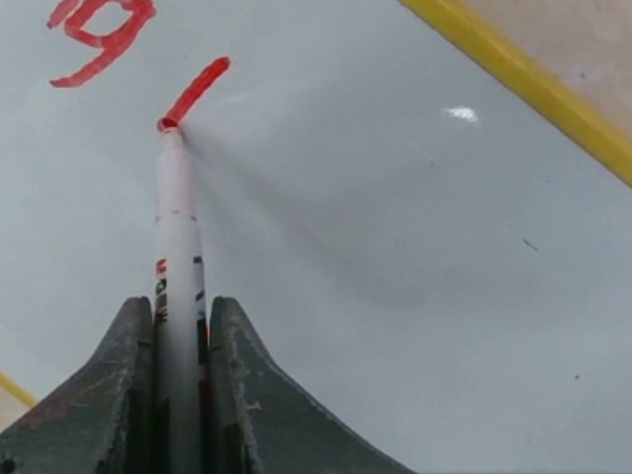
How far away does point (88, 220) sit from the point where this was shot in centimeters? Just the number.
21.3

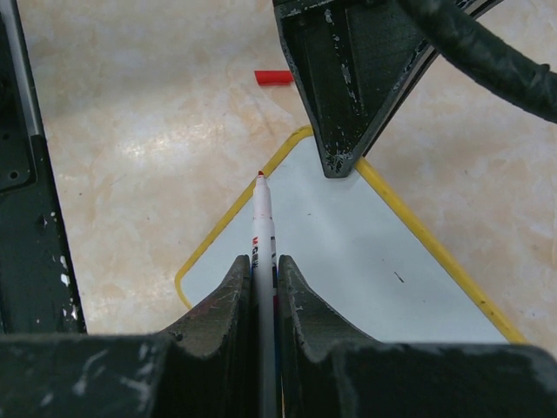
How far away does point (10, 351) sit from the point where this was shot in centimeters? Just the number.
3.2

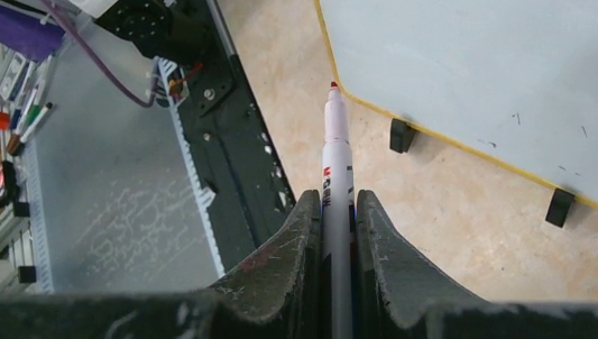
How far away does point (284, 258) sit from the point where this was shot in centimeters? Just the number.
9.1

